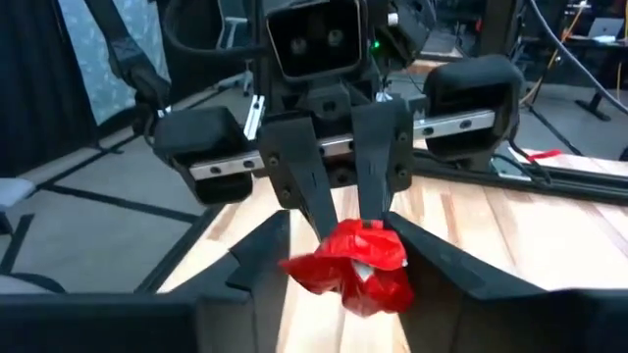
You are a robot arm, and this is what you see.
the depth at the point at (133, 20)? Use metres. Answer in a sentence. The camera depth at the point at (133, 20) is 2.433 m.
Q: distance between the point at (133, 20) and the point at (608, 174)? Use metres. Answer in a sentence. The vector from the point at (133, 20) to the point at (608, 174) has a length of 2.924 m.
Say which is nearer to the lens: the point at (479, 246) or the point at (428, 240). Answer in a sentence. In the depth comparison of the point at (479, 246) and the point at (428, 240), the closer one is the point at (428, 240).
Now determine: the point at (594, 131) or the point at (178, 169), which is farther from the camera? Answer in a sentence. Ranking the point at (594, 131) and the point at (178, 169) by depth, the farther comes out as the point at (594, 131).
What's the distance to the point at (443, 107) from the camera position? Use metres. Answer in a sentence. The z-distance from the camera to the point at (443, 107) is 0.170 m.
